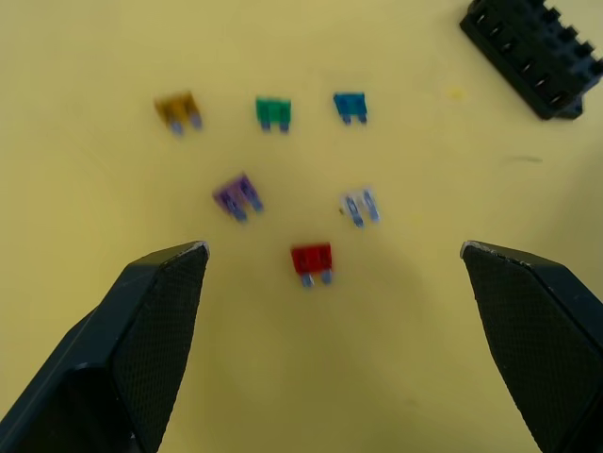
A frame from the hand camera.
depth of the red fuse at pixel 311,260 = 16.4 cm.
the surface at 594,72 depth estimate = 23.1 cm.
estimated 3D distance, the surface at 208,183 to the red fuse at pixel 311,260 = 5.8 cm.
nearer the camera, the surface at 208,183 or the surface at 540,264 = The surface at 540,264.
shallower of the surface at 260,207 and the surface at 185,360 = The surface at 185,360.
the surface at 547,353 z distance from camera = 6.7 cm.
the surface at 505,370 distance from lens = 8.2 cm.
